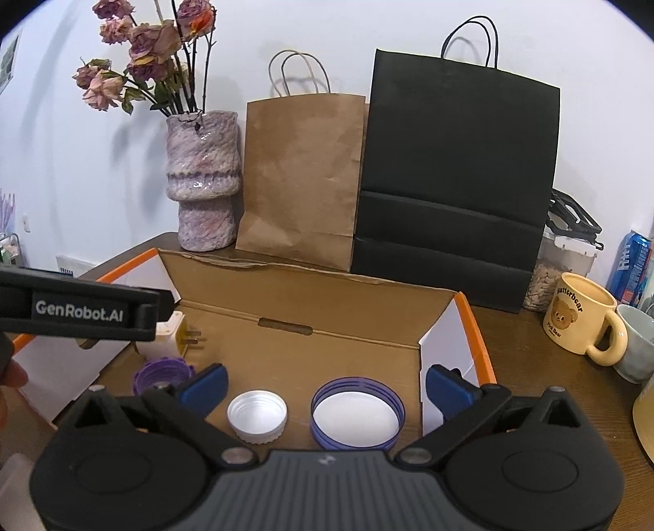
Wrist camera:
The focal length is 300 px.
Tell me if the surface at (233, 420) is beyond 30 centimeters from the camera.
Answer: No.
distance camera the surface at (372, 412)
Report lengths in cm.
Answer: 21.8 centimeters or so.
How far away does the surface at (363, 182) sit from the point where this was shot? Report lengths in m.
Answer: I'd estimate 0.372 meters.
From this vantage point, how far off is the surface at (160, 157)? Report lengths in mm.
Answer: Roughly 560 millimeters.
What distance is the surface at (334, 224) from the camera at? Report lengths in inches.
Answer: The depth is 17.4 inches.
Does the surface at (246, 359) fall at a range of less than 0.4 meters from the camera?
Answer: Yes.
